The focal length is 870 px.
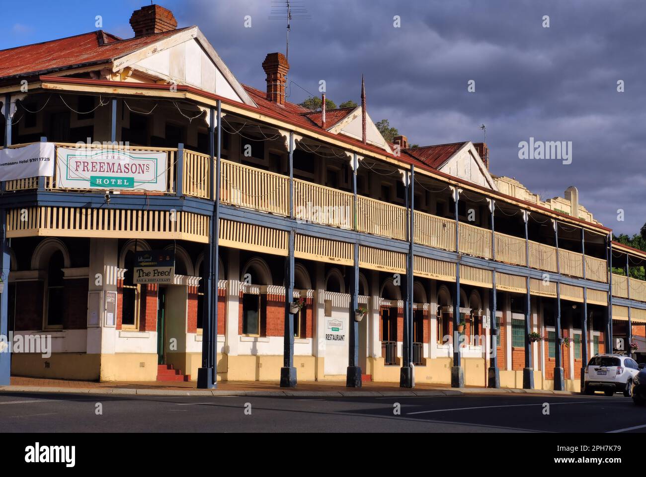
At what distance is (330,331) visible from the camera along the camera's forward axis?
2902 centimetres

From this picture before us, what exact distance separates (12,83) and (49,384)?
7328 mm

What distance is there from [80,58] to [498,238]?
17.1m

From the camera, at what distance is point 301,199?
24.3 metres

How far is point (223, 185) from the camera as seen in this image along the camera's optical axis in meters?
21.8

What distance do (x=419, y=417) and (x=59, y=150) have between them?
36.5 feet

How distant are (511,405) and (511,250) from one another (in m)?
15.9

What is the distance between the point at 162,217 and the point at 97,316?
3408mm

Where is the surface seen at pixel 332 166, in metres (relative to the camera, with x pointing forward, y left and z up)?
(29.33, -0.31, 2.42)

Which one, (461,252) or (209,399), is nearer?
(209,399)

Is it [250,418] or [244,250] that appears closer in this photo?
[250,418]

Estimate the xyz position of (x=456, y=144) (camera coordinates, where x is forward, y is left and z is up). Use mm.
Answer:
(40500, -6203, 4350)

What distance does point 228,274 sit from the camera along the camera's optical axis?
25.0 metres

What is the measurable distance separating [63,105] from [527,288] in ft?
66.0

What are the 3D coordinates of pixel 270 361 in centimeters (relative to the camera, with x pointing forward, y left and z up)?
(2619, 157, -369)

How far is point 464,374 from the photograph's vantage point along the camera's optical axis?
35.0 meters

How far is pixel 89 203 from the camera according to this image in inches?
805

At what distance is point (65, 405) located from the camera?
15.1 metres

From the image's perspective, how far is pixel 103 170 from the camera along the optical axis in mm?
20625

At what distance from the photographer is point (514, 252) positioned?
34.5m

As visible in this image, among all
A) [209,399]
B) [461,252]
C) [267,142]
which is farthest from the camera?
[461,252]
